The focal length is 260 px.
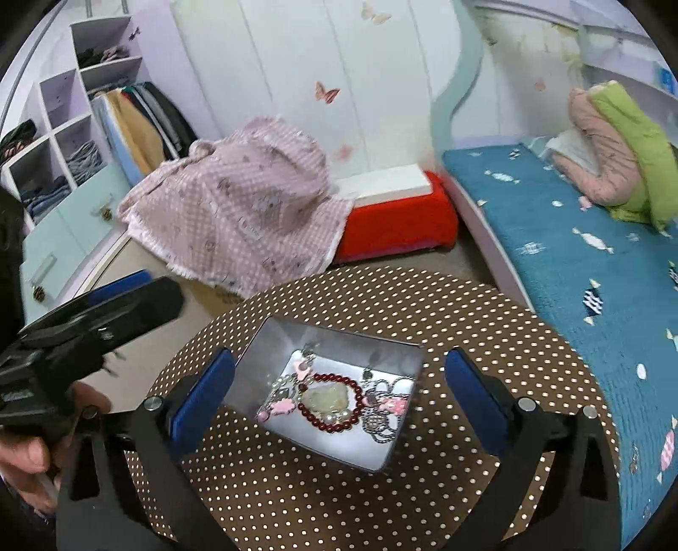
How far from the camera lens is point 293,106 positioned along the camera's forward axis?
3.691 ft

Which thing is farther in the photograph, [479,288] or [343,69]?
[343,69]

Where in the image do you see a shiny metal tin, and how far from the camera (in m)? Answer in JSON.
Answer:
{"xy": [297, 335], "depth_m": 0.241}

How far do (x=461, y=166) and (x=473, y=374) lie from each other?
1.24 metres

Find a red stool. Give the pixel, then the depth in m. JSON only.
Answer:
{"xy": [394, 229], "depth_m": 1.212}

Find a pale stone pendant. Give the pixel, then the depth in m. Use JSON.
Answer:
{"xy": [324, 401], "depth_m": 0.225}

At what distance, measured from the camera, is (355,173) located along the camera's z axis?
138.2cm

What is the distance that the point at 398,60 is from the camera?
3.032 feet

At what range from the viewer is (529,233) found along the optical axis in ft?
2.18

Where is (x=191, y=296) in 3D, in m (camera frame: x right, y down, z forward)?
(-0.678, 0.093, 1.065)

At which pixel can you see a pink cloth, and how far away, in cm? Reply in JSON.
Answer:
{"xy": [246, 212], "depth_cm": 79.2}

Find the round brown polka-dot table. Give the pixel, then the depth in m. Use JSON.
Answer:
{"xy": [487, 322], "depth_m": 0.235}

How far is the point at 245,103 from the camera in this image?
43.11 inches

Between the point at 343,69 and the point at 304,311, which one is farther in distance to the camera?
the point at 343,69

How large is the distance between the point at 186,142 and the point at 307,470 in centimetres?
140.8

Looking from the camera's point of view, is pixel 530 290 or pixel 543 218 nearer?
pixel 530 290

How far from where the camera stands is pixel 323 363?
257 millimetres

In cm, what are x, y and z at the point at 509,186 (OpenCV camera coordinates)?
(70.4, -36.8, 86.4)

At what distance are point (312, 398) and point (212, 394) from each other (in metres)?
0.16

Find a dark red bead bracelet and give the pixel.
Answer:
(339, 426)

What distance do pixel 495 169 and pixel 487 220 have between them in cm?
40.0

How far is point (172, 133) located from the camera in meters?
0.95

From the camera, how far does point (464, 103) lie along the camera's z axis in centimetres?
102.1
